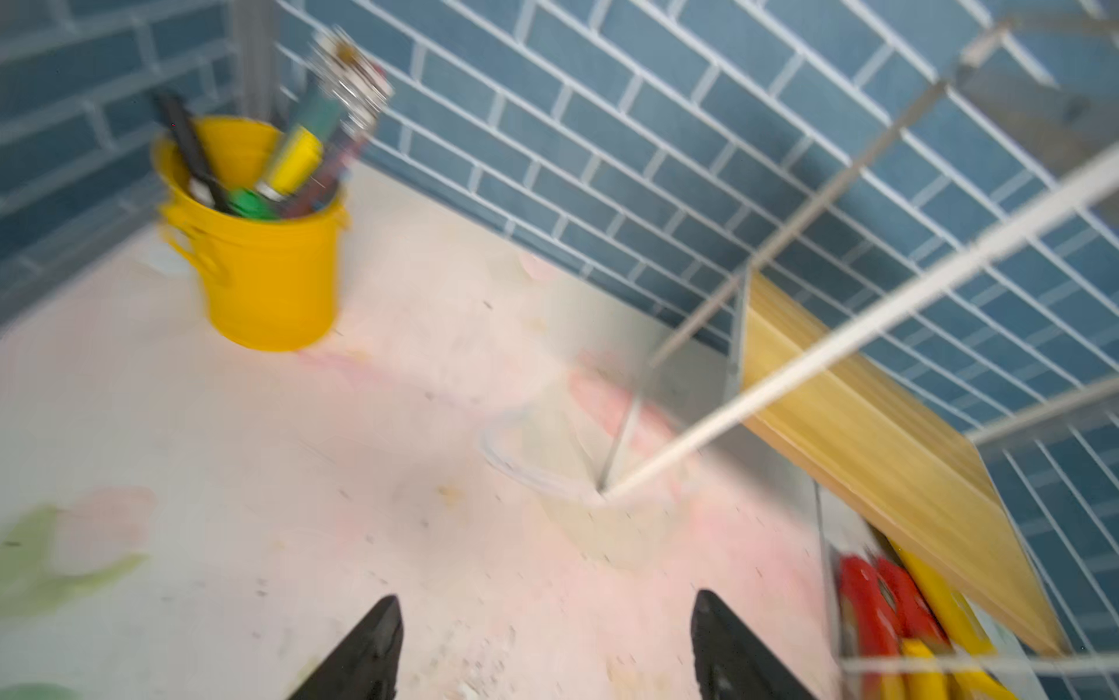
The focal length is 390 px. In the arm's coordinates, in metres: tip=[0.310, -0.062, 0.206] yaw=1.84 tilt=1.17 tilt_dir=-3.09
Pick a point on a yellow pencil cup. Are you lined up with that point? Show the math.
Yellow pencil cup: at (260, 241)
Where the gripper would land if lowered straight down: (396, 655)
Offset right in the image ≈ -0.139 m
Offset up in the image ≈ 0.186 m
Image right, in the arm's axes = (cos(yaw), sin(yaw)) = (cos(1.84), sin(1.84)) = (-0.266, 0.964)
Image up, in the arm's axes = (-sin(yaw), cos(yaw)) = (-0.964, -0.266)
Move = offset right · image right + offset up · image up = -0.139 · (-0.266, 0.964) + 0.186 · (-0.964, -0.266) = (-0.142, -0.183) m
Goal = tip + move = (0.310, -0.062) + (-0.142, -0.183) = (0.168, -0.245) m
Distance to move = √((-0.142)² + (-0.183)²) = 0.232 m
Lined up (within 0.02 m)? 0.232 ≥ 0.02, so no
